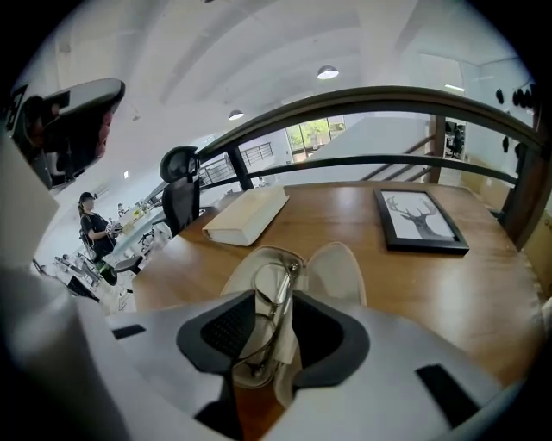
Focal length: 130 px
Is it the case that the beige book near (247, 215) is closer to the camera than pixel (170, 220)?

yep

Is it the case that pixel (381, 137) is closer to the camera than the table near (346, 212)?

nope

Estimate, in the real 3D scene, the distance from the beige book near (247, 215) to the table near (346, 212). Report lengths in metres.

The estimated distance from the table near (346, 212) to the beige book near (247, 215) is 0.213 metres.

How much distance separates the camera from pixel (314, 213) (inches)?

Pixel (314, 213) appears at a camera distance of 11.5 inches.

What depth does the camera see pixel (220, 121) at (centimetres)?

The z-distance from the camera to pixel (220, 121) is 426.4 centimetres.

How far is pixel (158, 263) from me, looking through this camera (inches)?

The depth of pixel (158, 263) is 12.9 inches.

